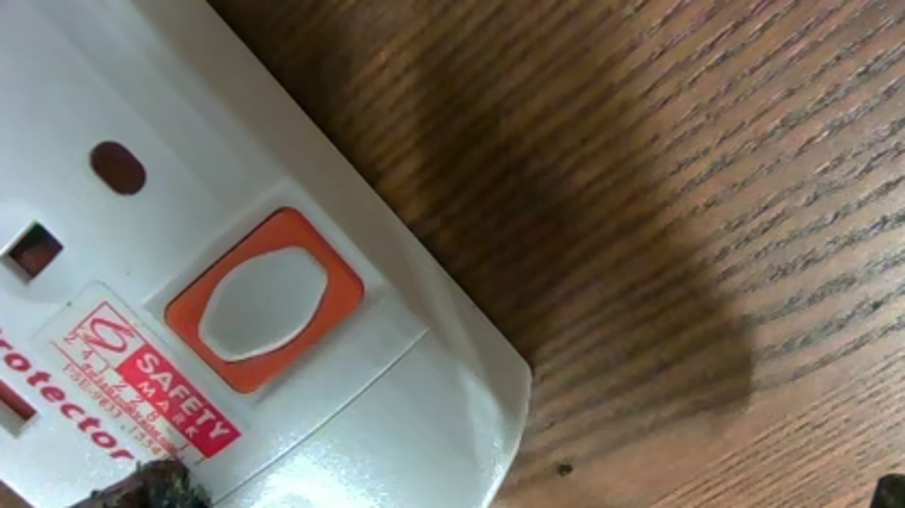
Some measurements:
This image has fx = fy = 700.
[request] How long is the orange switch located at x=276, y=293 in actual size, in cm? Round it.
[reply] 2cm.
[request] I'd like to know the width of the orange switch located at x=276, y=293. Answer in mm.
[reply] 16mm.
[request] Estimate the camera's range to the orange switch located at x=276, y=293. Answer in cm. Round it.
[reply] 9cm.
